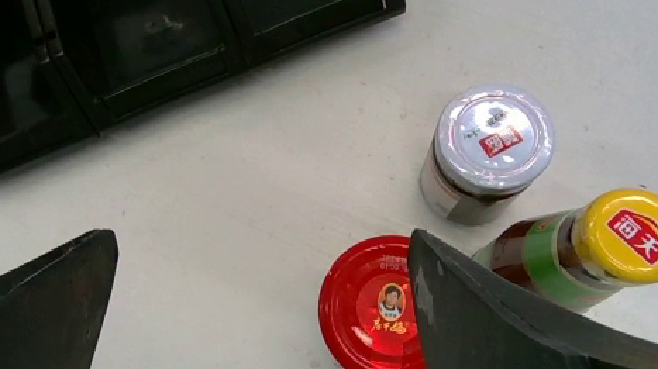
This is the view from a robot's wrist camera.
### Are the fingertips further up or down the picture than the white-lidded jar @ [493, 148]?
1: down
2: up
1: down

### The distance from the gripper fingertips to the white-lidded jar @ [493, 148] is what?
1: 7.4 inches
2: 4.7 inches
1: 7.4 inches

